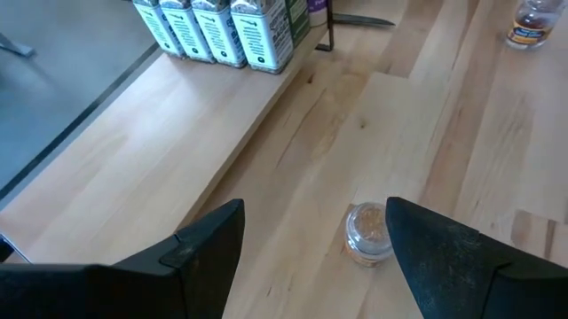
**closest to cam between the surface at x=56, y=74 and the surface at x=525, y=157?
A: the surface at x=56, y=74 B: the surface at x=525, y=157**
B

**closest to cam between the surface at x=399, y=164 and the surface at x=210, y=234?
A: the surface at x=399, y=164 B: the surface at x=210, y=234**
B

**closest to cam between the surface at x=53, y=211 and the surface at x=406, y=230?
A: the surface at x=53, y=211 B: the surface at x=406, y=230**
B

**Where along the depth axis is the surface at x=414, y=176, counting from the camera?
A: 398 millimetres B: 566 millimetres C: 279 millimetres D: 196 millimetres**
C

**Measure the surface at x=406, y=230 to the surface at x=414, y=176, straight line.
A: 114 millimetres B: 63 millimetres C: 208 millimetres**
C

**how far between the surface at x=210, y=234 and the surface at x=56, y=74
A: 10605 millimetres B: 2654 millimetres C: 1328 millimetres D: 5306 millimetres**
B

